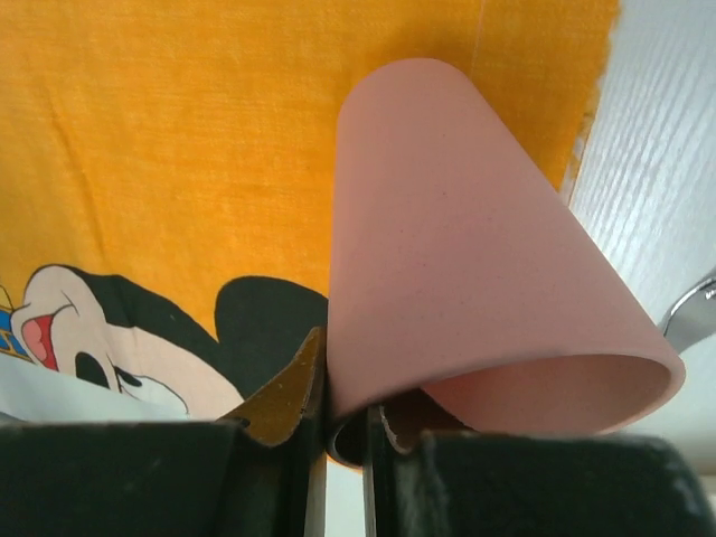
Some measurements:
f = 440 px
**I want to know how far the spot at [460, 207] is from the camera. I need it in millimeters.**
104

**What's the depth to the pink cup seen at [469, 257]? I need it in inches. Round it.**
4

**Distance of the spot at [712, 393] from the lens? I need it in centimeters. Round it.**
22

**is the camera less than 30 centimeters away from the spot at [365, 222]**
Yes.

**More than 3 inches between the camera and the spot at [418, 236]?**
Yes.

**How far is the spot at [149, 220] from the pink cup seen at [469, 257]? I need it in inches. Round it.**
10

